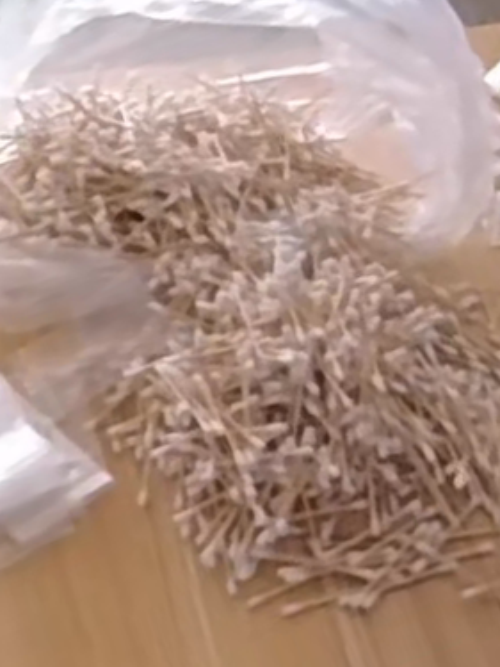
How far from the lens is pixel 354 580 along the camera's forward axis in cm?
67.9

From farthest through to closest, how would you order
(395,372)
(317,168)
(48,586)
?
(317,168) > (395,372) > (48,586)

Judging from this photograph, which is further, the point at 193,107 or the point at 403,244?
the point at 193,107

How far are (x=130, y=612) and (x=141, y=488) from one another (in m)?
0.08

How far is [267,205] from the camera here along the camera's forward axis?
89.2 centimetres

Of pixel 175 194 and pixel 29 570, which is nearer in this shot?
pixel 29 570

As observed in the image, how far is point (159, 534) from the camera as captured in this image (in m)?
0.70

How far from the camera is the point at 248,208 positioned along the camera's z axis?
0.89 metres

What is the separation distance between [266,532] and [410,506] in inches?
3.68

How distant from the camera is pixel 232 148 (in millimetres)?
936

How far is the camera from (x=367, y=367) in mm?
729

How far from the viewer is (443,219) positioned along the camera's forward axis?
0.85 metres

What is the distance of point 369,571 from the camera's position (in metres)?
0.68

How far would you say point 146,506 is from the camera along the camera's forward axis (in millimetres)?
709

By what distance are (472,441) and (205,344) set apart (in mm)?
173

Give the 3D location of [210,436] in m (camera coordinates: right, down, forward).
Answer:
(-0.023, 0.060, 0.701)

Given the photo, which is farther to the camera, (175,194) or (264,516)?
(175,194)

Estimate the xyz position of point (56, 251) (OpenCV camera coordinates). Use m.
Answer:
(-0.133, -0.056, 0.806)

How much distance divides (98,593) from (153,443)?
0.10 m

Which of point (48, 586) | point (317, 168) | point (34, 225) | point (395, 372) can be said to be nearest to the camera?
point (48, 586)

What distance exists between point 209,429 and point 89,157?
0.811 ft

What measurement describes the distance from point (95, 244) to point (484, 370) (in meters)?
0.28

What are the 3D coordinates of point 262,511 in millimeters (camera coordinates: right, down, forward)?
(7, 98, 676)
